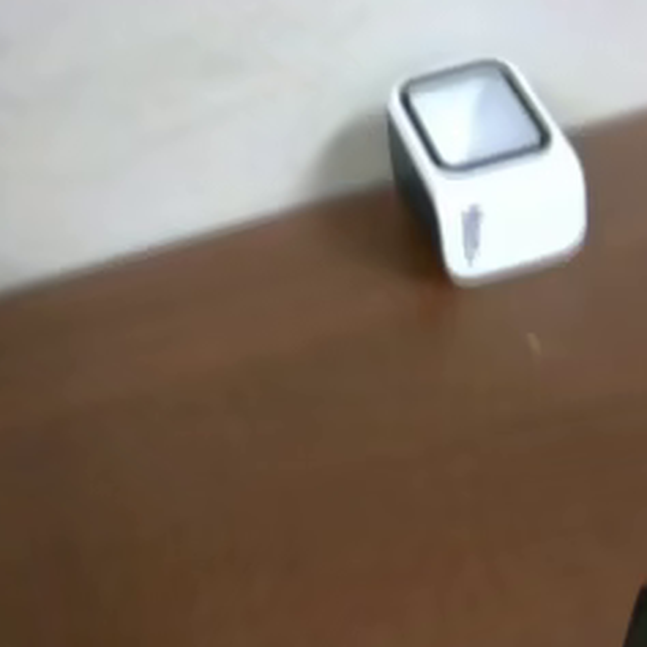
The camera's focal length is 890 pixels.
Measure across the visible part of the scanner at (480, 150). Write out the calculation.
Real size ≈ 13.9 cm
Endpoints: (453, 66), (521, 271)
Size in pixels = √((521 - 453)² + (271 - 66)²) = 216 px
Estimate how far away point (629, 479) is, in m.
0.408
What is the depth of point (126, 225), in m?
0.641
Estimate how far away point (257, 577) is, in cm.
41.0
